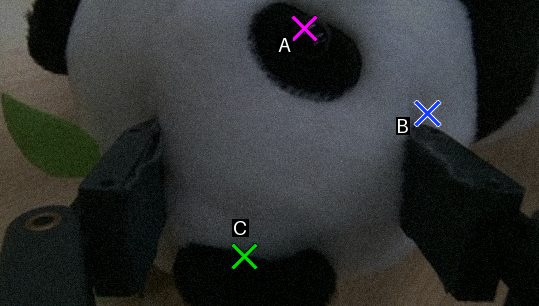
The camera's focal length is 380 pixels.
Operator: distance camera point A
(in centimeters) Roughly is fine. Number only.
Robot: 8
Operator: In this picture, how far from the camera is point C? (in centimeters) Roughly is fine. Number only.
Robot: 9
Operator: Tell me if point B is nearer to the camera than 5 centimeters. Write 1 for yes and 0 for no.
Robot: 0
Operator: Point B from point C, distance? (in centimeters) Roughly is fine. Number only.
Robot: 5
